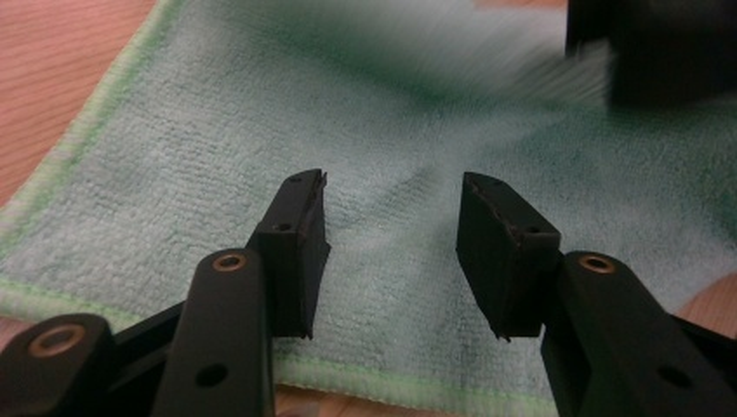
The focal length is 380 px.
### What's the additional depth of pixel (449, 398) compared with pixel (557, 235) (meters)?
0.023m

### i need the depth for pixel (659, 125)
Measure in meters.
0.147m

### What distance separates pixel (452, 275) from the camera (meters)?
0.104m

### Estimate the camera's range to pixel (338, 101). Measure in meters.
0.119m

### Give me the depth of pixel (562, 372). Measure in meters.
0.064m

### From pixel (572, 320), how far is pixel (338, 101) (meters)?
0.089m

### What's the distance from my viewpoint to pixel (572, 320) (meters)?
0.062m

